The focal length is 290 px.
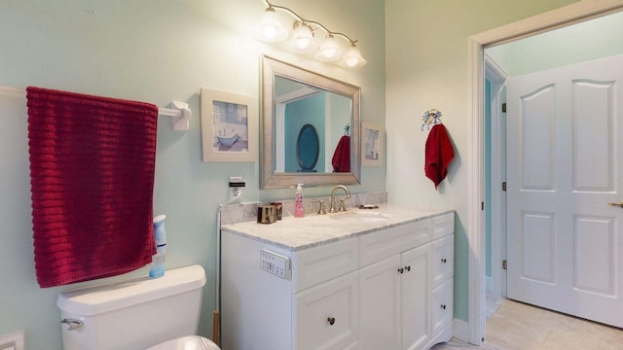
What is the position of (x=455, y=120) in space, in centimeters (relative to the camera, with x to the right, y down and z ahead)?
(104, -40, 207)

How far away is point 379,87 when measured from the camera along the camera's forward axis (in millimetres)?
2428

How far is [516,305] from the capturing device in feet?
8.27

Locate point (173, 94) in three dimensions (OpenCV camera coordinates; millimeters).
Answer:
(-640, -373, 1333)

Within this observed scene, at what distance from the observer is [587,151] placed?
222 cm

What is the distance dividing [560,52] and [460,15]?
1.13 m

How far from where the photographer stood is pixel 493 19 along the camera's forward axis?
190 cm

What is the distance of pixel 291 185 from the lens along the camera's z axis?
178cm

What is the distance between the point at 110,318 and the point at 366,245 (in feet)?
3.45

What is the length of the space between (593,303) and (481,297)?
1.03 meters

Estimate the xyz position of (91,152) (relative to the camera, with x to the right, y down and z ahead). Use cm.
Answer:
(-81, -8, 106)

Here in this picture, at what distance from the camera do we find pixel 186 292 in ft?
3.92

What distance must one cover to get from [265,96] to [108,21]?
29.7 inches

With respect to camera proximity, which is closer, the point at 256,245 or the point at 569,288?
the point at 256,245

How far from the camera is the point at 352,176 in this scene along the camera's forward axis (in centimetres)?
219

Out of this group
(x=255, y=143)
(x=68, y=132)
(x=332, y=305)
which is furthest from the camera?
(x=255, y=143)

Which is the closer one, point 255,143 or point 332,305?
point 332,305

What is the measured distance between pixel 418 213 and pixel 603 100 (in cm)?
173

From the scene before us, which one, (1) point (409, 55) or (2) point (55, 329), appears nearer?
(2) point (55, 329)

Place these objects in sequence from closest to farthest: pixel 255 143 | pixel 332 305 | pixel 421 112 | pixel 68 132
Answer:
pixel 68 132, pixel 332 305, pixel 255 143, pixel 421 112

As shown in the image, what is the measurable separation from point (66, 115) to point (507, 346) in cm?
275

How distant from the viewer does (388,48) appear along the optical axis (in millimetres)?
2449

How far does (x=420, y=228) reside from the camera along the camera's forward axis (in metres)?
1.72
